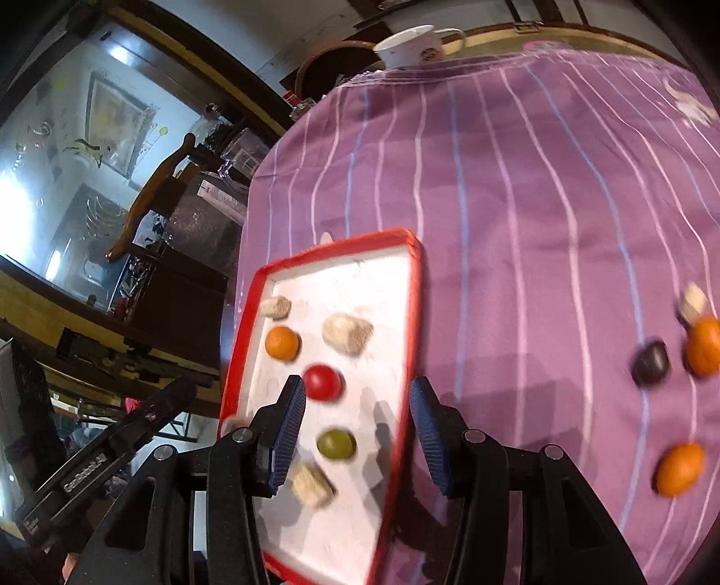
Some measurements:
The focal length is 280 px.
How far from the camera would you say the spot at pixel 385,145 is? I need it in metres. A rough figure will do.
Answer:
roughly 0.28 meters
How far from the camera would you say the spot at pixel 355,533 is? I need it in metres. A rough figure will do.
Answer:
roughly 0.16 meters
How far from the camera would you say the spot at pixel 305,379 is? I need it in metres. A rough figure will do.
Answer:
roughly 0.21 meters
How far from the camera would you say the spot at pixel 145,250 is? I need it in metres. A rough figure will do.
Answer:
roughly 0.52 meters
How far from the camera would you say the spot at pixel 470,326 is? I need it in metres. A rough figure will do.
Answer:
roughly 0.17 meters
